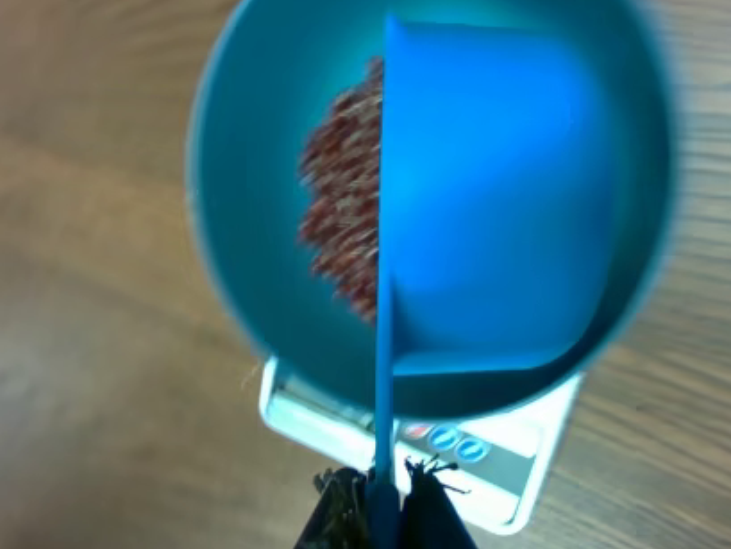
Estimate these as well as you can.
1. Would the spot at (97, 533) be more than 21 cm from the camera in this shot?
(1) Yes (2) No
(1)
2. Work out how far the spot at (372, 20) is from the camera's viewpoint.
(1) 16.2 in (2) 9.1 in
(2)
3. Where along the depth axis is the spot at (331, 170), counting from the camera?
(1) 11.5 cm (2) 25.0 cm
(2)
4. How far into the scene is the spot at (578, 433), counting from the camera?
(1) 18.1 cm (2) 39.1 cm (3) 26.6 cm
(3)
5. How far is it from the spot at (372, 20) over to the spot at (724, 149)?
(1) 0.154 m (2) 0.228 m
(1)
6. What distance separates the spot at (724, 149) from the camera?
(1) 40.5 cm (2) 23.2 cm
(2)
